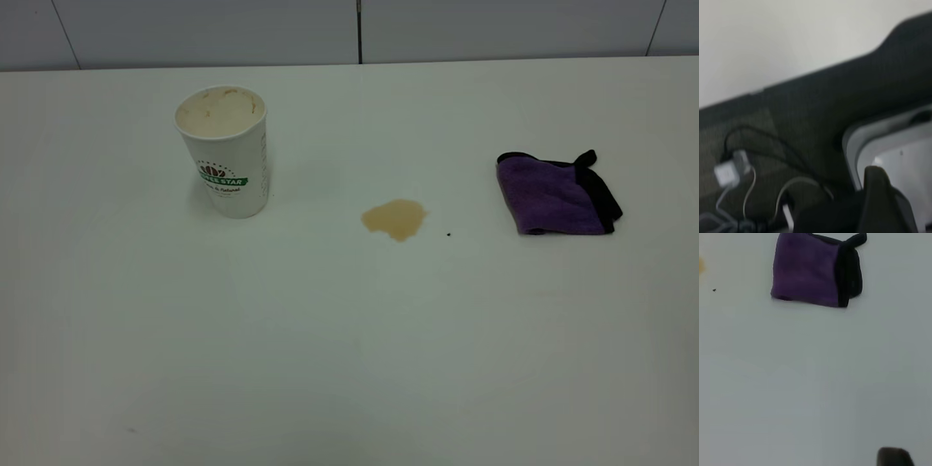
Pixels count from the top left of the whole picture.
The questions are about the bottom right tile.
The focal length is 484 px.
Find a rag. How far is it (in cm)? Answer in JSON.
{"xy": [810, 266], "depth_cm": 60.7}
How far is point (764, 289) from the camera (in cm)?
60.2
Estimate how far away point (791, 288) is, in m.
0.586
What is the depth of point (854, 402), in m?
0.521
